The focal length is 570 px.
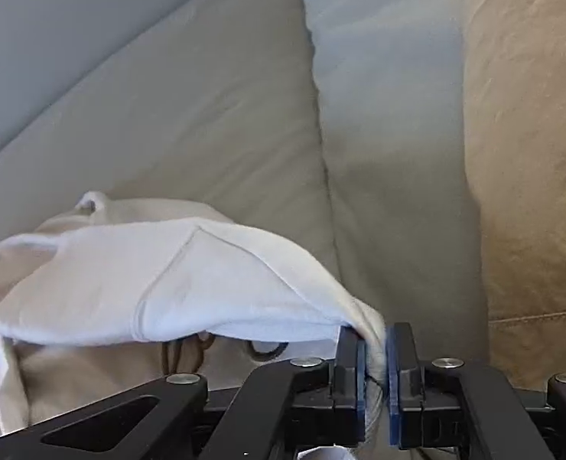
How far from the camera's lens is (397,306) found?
0.238 meters

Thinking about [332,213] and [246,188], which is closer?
[332,213]

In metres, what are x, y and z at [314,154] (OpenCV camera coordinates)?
(0.018, -0.045, 0.334)

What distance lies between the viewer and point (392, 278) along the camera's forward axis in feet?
0.802

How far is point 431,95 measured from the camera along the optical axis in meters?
0.241

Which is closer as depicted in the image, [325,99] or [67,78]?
[325,99]

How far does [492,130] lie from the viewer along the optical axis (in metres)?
0.163

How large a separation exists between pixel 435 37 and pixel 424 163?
6.2 cm

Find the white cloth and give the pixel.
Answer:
(216, 278)

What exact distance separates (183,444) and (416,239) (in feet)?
0.566

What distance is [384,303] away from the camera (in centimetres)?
24.5

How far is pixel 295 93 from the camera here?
376mm

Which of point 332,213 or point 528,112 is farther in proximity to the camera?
point 332,213

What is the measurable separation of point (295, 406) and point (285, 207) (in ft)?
0.764

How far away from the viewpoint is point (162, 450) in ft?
0.247

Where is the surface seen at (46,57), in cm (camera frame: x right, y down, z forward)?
(-29.2, -20.1, 62.4)

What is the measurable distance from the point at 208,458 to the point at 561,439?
0.052 metres

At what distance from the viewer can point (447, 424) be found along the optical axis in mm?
89
